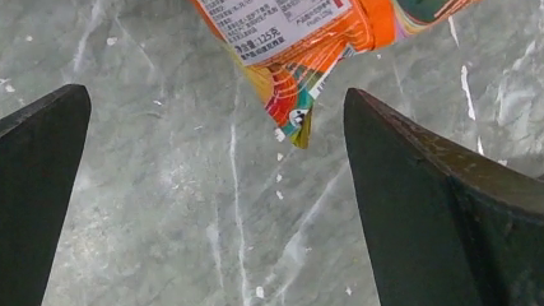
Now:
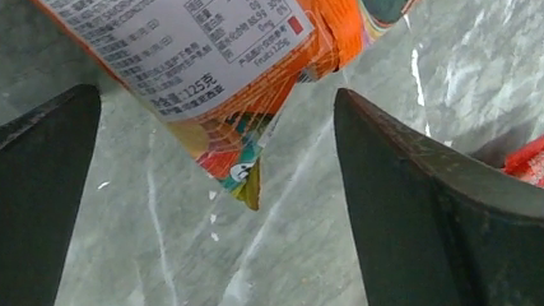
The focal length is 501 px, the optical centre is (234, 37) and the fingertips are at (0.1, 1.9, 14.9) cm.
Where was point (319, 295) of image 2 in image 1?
[370, 281]
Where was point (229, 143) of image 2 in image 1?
[288, 87]
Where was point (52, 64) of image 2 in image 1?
[175, 29]
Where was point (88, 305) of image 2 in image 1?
[176, 225]
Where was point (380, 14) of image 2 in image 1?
[412, 11]
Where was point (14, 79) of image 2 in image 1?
[150, 35]
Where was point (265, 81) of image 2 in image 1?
[314, 38]
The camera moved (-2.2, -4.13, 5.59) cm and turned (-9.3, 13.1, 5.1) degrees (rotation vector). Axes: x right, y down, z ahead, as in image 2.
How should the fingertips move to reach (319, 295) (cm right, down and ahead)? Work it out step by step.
Same point in image 1: (370, 281)
Lens distortion: small
Without the rotation = (370, 281) rotated by (9.3, -13.1, -5.1) degrees = (263, 173)
Disparity in y = 173 − 295 = -122 px
Pixels from centre = 173 − 37 = 136 px
Depth = (focal length × move down − pixels from centre × move ahead) ÷ disparity = (501 × (-4.13) − 136 × 5.59) ÷ (-122) = (-2069.13 − 760.24) ÷ (-122) = -2829.37 ÷ (-122) = 23.2 cm
Right of the camera = (x − centre x) × depth ÷ focal length = (319 − 234) × 23.2 ÷ 501 = 3.9 cm
Down from the camera = (y − centre y) × depth ÷ focal length = (295 − 37) × 23.2 ÷ 501 = 11.9 cm
From the fingertips = (right, down, depth) − fingertips = (3.9, 11.9, 23.2) − (0.1, 1.9, 14.9) = (3.8, 10.0, 8.3) cm
Is that point where the fingertips would close? no
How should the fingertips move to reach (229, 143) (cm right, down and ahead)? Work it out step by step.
Same point in image 1: (288, 87)
Lens distortion: small
Without the rotation = (288, 87) rotated by (9.3, -13.1, -5.1) degrees = (173, 5)
Disparity in y = 5 − 143 = -138 px
Pixels from centre = 5 − 37 = -32 px
Depth = (focal length × move down − pixels from centre × move ahead) ÷ disparity = (501 × (-4.13) − (-32) × 5.59) ÷ (-138) = (-2069.13 − (-178.88)) ÷ (-138) = -1890.25 ÷ (-138) = 13.7 cm
Right of the camera = (x − centre x) × depth ÷ focal length = (229 − 234) × 13.7 ÷ 501 = -0.1 cm
Down from the camera = (y − centre y) × depth ÷ focal length = (143 − 37) × 13.7 ÷ 501 = 2.9 cm
From the fingertips = (right, down, depth) − fingertips = (-0.1, 2.9, 13.7) − (0.1, 1.9, 14.9) = (-0.2, 1.0, -1.2) cm
Is that point where the fingertips would close? yes
